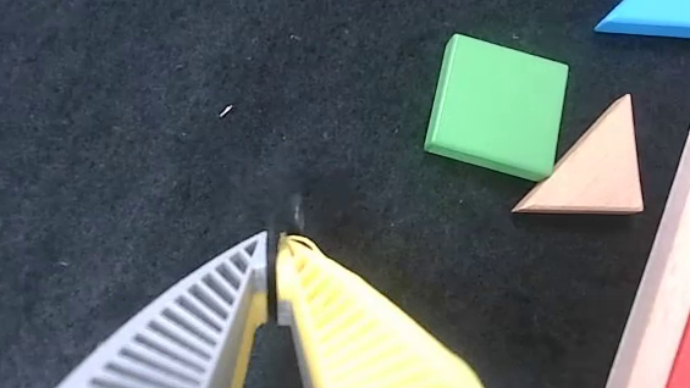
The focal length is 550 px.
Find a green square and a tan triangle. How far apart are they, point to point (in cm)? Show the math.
Green square: at (500, 95), depth ≈ 15.6 cm
Tan triangle: at (595, 178), depth ≈ 15.4 cm
Gap in the image plane ≈ 3.4 cm
Depth gap = 15.6 - 15.4 = 0.2 cm
Total distance = sqrt(gap in the image plane^2 + depth gap^2) = sqrt(3.4^2 + 0.2^2) = 3.4 cm
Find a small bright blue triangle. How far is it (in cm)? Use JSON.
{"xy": [664, 6], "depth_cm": 16.6}
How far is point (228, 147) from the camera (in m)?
0.158
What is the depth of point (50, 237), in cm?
15.1
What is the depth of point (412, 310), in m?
0.150
